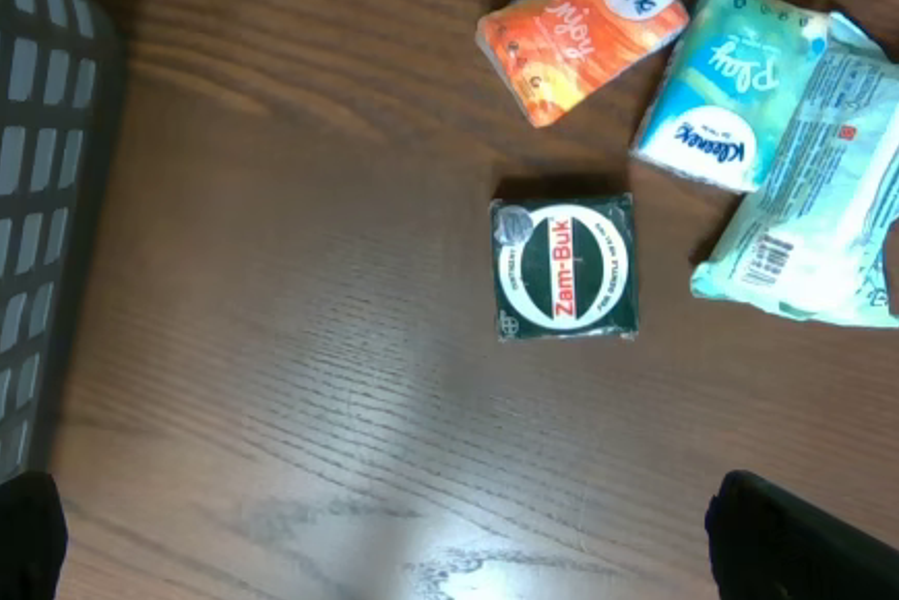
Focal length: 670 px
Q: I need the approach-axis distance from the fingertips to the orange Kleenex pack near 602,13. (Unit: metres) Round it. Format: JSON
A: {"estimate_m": 0.22}
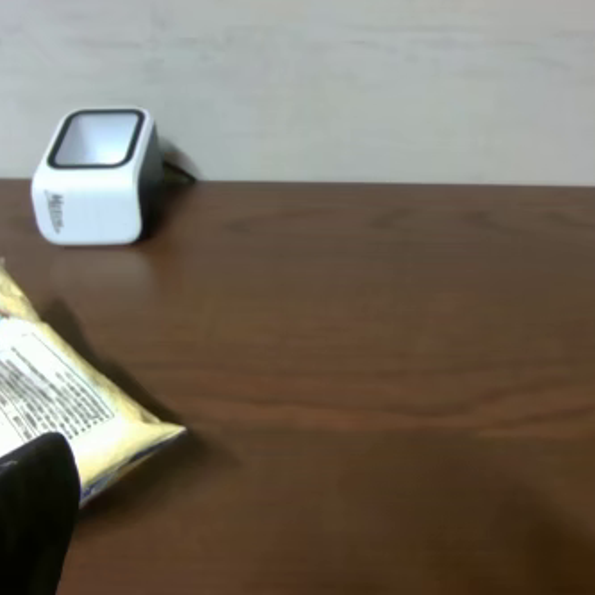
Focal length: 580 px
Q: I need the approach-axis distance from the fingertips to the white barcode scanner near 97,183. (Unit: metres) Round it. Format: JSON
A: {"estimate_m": 0.38}
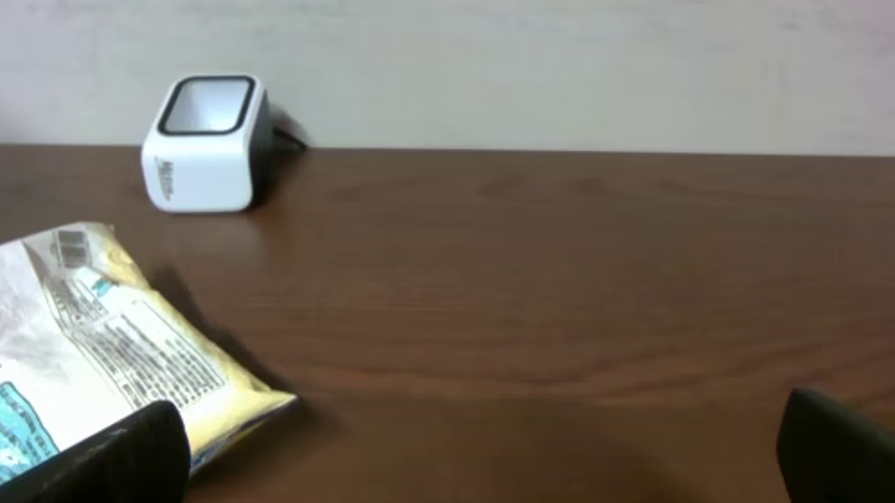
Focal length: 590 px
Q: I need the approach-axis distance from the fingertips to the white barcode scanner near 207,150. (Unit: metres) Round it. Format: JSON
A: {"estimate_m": 0.38}
